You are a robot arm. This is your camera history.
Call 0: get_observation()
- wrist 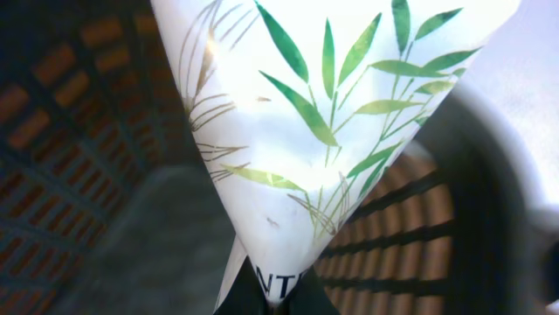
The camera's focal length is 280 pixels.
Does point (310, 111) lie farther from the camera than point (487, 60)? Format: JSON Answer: {"answer": false}
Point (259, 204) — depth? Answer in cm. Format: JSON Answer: {"answer_cm": 6.9}
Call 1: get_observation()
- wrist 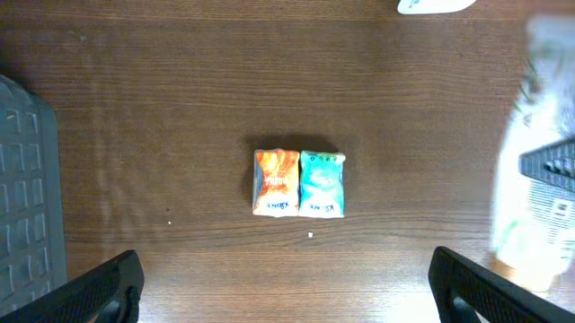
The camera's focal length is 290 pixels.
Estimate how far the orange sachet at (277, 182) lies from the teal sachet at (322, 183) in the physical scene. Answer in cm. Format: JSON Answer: {"answer_cm": 5.1}
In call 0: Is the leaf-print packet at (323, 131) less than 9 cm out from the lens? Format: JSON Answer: {"answer": true}
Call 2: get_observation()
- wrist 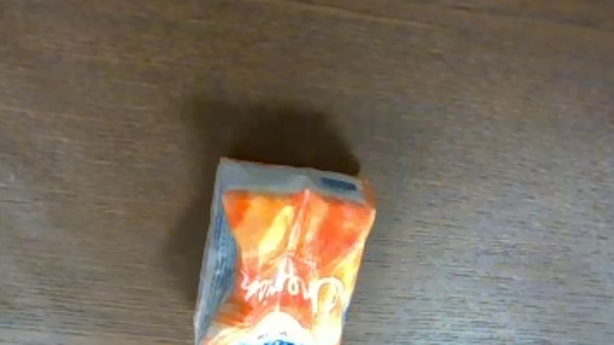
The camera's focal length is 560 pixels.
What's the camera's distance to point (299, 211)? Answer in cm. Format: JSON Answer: {"answer_cm": 17.5}
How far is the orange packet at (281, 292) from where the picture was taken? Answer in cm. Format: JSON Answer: {"answer_cm": 18.5}
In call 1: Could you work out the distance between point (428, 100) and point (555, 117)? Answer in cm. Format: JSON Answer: {"answer_cm": 16.8}
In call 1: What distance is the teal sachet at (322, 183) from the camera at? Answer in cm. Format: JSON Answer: {"answer_cm": 32.6}
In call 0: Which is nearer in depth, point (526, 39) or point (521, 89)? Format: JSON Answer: {"answer": "point (526, 39)"}
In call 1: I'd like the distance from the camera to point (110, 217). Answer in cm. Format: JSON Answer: {"answer_cm": 35.1}
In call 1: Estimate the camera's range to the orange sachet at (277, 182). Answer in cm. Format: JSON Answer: {"answer_cm": 32.8}
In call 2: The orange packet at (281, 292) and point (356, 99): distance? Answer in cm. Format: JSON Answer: {"answer_cm": 6.9}
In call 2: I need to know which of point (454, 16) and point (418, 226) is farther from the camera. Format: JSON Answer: {"answer": "point (418, 226)"}
